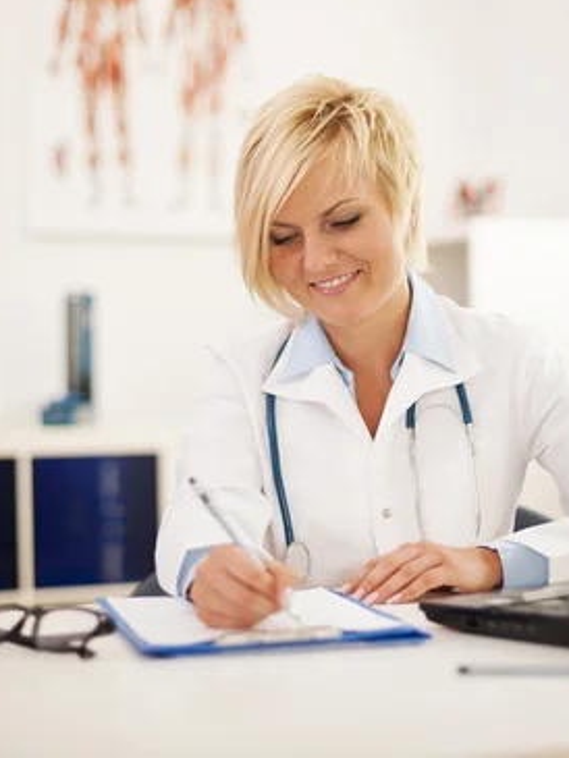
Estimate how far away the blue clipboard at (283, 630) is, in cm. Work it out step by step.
Edge pixels: (116, 630), (399, 617)
True size: about 27.5 cm
Size in the image = sqrt((399 - 116)^2 + (630 - 617)^2) = 283 px
Focal length: about 1180 px
Distance from the camera = focal length * true size / size in the image = 1180 * 27.5 / 283 = 114.7 cm
